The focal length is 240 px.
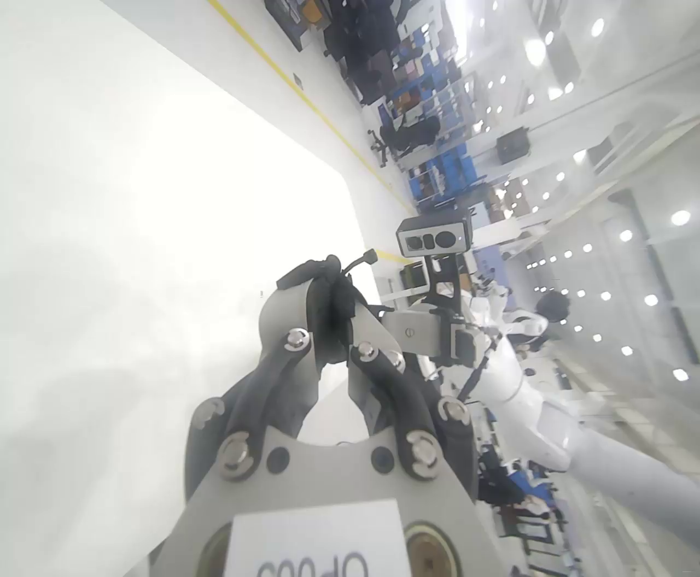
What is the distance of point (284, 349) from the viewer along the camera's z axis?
0.297 feet

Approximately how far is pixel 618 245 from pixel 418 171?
4.50m

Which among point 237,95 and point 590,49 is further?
point 590,49

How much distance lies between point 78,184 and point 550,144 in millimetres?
8045

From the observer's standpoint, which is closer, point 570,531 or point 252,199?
point 252,199

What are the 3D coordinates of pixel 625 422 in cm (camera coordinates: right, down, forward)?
(528.1, 248.5, 444.6)

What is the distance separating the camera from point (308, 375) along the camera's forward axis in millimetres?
93

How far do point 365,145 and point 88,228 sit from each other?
14.035 feet

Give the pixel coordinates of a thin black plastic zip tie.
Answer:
(360,260)

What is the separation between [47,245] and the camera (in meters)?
0.21

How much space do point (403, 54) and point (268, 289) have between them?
203.36 inches

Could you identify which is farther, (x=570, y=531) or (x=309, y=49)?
(x=570, y=531)

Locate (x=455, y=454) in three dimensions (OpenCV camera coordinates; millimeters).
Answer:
(31, 44, 64)

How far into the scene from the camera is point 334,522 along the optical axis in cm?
5.1

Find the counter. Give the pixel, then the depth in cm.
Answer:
[164,192], 30.6 cm

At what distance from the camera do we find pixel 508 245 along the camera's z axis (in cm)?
688.7

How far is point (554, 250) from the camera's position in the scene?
6.66m

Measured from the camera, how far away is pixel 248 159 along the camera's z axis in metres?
0.46

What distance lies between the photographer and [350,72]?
3.59m
